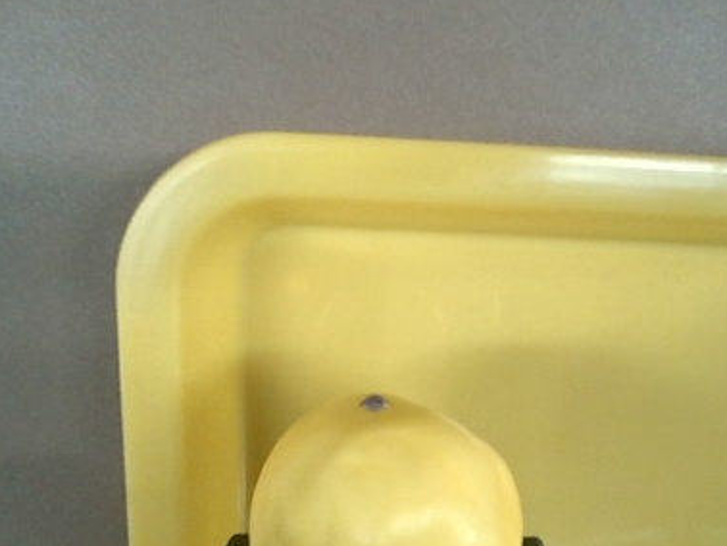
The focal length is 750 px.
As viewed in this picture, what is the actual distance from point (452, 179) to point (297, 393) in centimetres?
7.4

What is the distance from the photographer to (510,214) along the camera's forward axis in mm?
184

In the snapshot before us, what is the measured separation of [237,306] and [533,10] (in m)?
0.107

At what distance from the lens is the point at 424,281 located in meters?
0.197

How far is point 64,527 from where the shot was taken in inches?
8.49

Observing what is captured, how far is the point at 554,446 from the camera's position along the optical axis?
0.202 meters

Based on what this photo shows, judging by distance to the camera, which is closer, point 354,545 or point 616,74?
point 354,545

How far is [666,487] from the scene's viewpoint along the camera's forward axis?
0.671 ft

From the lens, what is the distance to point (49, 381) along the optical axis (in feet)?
0.687

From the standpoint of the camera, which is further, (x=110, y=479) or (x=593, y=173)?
(x=110, y=479)

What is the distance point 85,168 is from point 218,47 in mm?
46

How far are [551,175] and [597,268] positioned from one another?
3.7cm

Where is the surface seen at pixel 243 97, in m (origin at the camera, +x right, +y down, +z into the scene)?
(-0.030, -0.044, 0.194)

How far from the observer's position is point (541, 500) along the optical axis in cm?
20.4

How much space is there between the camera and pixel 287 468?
136mm

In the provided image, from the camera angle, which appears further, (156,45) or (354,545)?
(156,45)

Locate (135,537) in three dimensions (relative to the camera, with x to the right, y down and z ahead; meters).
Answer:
(-0.060, 0.070, 0.199)
